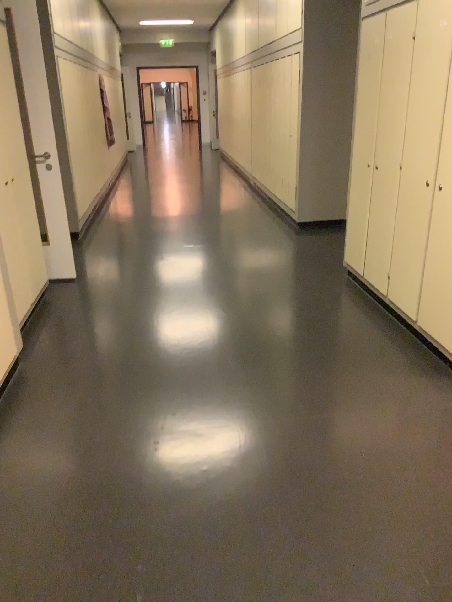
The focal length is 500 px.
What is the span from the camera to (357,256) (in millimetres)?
3629

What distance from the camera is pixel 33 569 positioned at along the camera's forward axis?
1.58 meters

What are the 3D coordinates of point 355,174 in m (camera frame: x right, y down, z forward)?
(0.92, -0.85, 3.51)

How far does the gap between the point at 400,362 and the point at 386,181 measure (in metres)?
1.17

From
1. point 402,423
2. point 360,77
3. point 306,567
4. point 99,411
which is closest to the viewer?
point 306,567

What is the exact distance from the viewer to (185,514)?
5.82 ft

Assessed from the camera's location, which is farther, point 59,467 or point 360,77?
point 360,77

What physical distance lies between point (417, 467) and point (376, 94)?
230 centimetres

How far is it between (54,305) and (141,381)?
130 centimetres

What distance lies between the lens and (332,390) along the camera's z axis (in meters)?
2.49

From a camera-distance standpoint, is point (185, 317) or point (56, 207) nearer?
point (185, 317)

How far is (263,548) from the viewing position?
1.63 meters

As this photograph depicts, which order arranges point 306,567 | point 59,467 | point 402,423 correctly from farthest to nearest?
point 402,423, point 59,467, point 306,567

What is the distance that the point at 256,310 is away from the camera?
3459 mm

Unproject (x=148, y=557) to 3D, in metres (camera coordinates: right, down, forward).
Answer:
(-0.25, 0.85, 1.61)

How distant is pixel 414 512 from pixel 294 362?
112 cm

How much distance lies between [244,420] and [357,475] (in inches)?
22.2

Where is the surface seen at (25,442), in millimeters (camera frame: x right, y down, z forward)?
(-869, 645, 2182)

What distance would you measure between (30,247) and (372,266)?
7.59 ft

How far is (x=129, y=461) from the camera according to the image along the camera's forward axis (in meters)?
2.05

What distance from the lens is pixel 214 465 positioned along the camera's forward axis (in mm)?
2014

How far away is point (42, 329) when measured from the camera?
3229mm

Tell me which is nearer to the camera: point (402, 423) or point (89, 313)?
point (402, 423)
